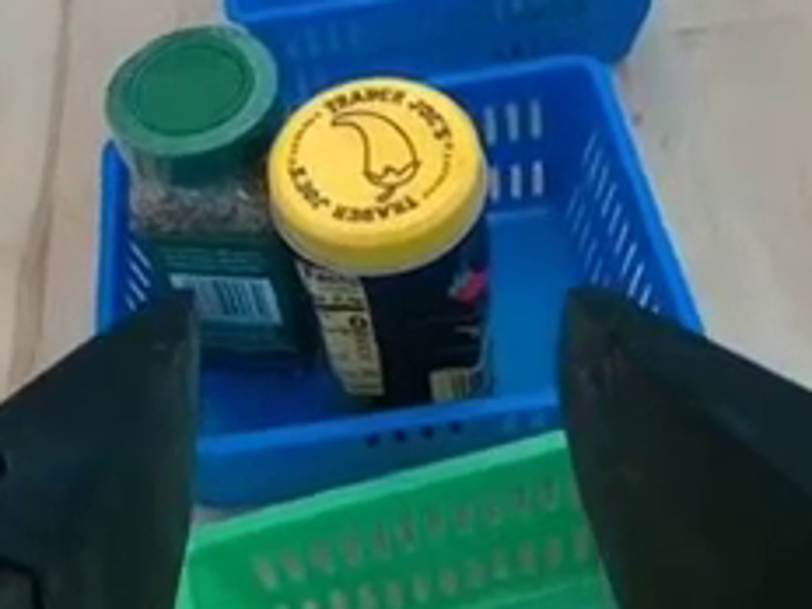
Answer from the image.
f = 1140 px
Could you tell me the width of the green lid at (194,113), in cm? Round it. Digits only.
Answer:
4
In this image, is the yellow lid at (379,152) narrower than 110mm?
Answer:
yep
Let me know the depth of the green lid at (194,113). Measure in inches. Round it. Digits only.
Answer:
11
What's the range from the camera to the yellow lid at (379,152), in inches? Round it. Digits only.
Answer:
10
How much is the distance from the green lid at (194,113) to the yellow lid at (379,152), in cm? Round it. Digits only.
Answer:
5
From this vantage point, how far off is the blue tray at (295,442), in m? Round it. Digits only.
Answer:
0.27
